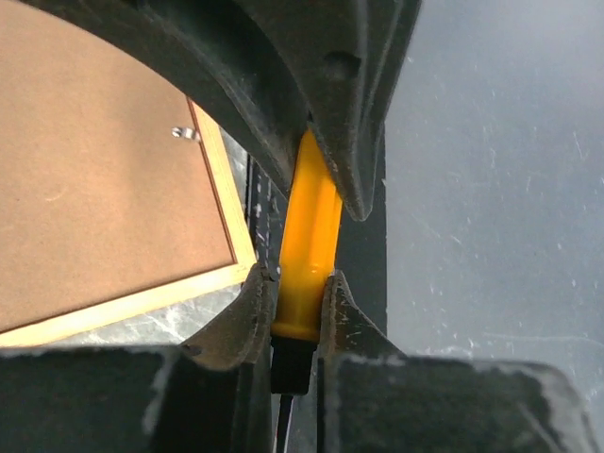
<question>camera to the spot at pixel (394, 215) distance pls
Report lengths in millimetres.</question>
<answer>367 millimetres</answer>
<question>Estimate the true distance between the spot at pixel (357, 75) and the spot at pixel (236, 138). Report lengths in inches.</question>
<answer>2.1 inches</answer>
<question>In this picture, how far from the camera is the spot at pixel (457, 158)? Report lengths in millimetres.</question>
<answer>401 millimetres</answer>
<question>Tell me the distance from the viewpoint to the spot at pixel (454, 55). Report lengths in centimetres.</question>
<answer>41.5 centimetres</answer>
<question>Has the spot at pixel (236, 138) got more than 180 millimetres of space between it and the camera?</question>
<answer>no</answer>
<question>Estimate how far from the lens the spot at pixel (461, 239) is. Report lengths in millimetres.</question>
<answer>390 millimetres</answer>
